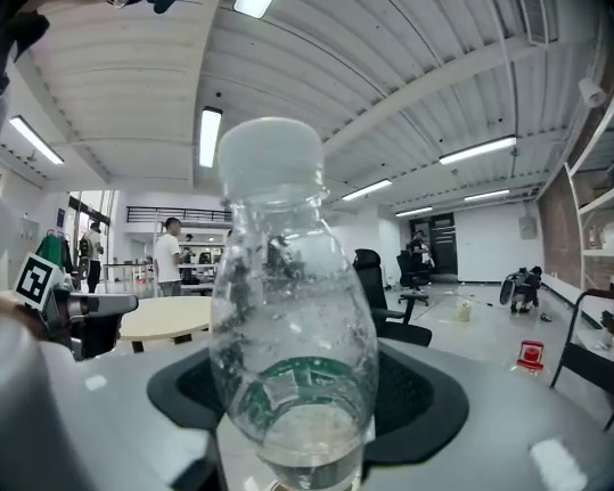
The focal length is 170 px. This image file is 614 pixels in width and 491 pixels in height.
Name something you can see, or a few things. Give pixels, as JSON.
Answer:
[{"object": "clear plastic bottle", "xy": [295, 343]}]

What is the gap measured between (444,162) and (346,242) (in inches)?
148.53

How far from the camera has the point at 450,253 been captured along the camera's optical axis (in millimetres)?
4747

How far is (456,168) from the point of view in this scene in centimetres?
272.8

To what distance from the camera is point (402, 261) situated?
3.513 m

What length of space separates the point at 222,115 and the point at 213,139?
0.370 metres

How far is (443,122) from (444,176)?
1.891 m

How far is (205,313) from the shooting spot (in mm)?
894

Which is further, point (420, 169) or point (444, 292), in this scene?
point (444, 292)

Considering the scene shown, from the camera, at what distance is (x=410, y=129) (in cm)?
199.8

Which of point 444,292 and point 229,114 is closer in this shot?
point 229,114

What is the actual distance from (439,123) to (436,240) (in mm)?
4504

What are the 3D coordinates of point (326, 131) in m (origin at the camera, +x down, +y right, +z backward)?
(-1.625, 0.275, -2.203)

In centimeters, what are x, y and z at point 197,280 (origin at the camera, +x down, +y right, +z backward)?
(68.8, -218.4, -303.8)

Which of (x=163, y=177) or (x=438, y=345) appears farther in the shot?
(x=163, y=177)

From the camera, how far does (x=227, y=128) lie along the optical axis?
1952 millimetres

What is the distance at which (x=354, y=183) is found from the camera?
12.914ft

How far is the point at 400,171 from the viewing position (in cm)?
323.9
